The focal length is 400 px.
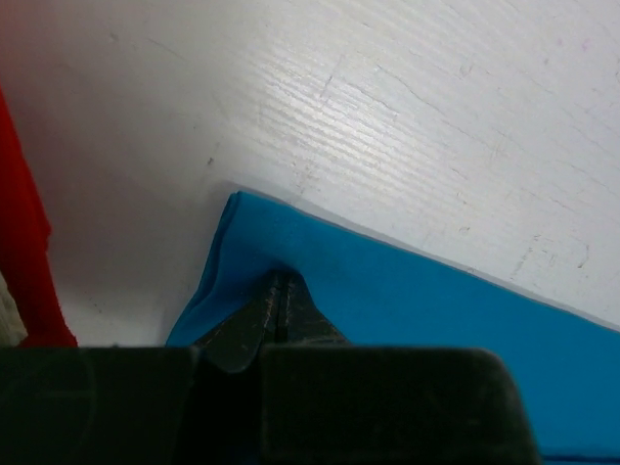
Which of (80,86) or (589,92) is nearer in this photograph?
(80,86)

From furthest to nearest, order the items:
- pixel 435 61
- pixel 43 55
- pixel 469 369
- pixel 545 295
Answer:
pixel 545 295 → pixel 435 61 → pixel 43 55 → pixel 469 369

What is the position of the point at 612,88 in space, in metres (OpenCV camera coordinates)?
(0.116, -0.055, 0.156)

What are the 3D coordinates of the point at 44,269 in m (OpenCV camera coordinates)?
(-0.064, 0.009, 0.094)

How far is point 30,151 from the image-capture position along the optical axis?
117mm

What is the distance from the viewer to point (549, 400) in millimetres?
207

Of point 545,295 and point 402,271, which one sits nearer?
point 402,271

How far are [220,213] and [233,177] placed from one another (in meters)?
0.013

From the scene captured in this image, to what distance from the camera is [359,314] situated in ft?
0.535

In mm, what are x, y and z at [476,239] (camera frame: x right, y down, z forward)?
(68, 3, 166)

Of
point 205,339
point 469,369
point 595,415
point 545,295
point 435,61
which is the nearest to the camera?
point 469,369

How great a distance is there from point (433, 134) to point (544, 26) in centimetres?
5.2

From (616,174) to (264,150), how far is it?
15.0cm

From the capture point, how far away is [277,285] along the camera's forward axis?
12.9 centimetres

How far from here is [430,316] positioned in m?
0.171

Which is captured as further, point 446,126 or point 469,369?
point 446,126

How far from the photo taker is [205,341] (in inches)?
3.28

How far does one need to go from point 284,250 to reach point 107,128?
0.228 ft

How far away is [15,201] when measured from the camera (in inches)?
3.36

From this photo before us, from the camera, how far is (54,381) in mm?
32

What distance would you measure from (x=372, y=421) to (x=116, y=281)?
0.421ft

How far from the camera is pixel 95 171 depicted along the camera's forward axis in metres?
0.123

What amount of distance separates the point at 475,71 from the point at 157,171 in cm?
11.3
